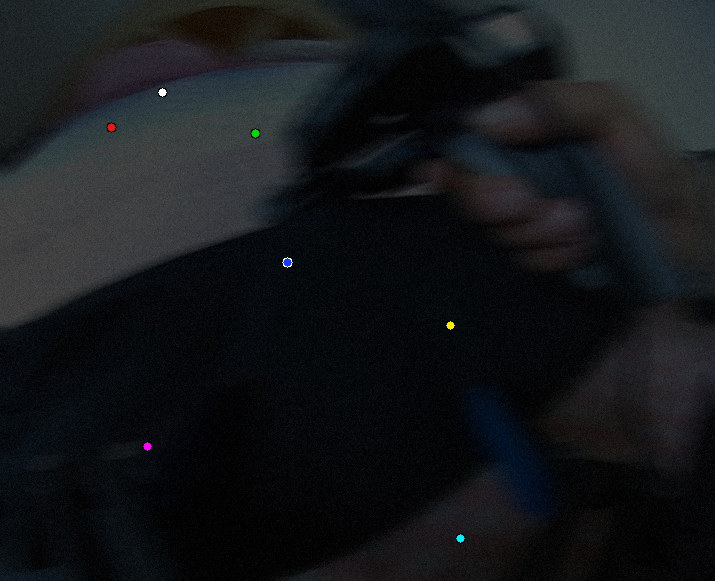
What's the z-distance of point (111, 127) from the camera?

About 44.3 cm

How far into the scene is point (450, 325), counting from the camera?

About 13.7 cm

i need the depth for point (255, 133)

About 32.7 cm

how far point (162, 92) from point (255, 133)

About 72.7 cm

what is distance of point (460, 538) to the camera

About 8.0 cm

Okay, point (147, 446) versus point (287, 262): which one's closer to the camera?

Point (147, 446)

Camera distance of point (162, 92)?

About 69.4 cm

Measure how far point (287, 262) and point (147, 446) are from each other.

About 10.9 cm

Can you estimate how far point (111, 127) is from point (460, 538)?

About 77.1 cm

